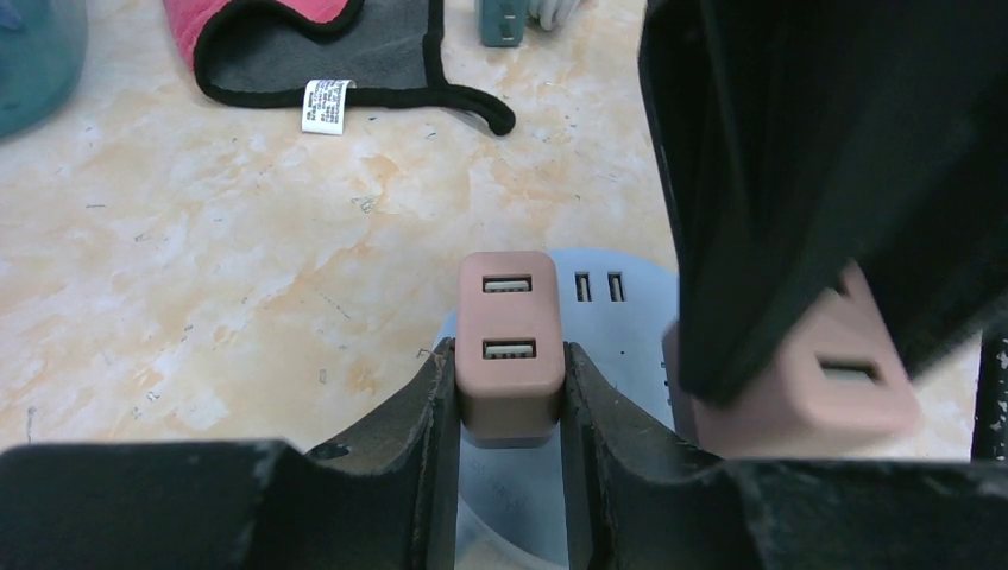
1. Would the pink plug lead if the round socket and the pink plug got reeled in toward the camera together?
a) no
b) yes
b
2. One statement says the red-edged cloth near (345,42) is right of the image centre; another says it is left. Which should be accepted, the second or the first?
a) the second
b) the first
a
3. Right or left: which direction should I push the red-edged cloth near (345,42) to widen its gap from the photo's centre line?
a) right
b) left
b
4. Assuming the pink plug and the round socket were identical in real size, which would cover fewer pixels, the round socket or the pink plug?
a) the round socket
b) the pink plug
a
